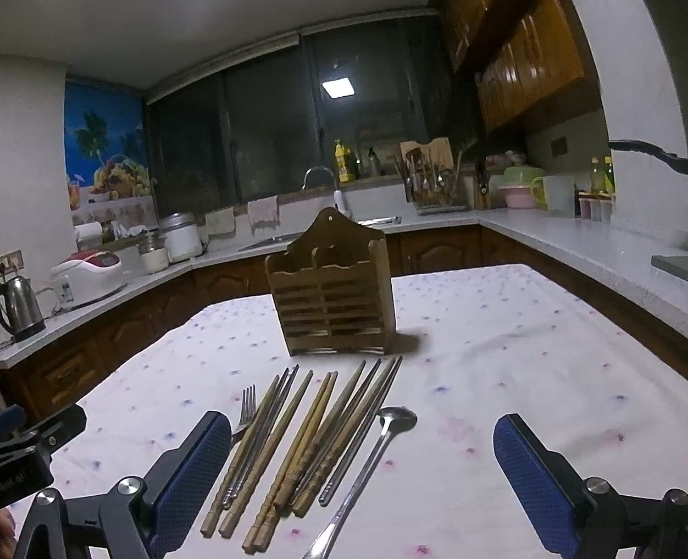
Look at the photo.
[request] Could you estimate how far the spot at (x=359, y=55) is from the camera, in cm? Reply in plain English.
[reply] Looking through the camera, the spot at (x=359, y=55) is about 195 centimetres away.
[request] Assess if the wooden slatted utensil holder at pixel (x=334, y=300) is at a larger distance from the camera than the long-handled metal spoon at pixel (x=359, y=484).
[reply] Yes
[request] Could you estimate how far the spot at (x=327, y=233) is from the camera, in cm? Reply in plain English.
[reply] From the lens, the spot at (x=327, y=233) is about 46 centimetres away.
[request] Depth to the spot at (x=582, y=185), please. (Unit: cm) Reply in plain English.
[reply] The range from the camera to the spot at (x=582, y=185) is 125 centimetres.
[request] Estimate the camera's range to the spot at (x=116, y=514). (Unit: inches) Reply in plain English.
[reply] The camera sees the spot at (x=116, y=514) at a depth of 2 inches.
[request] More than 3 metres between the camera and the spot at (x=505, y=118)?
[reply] No
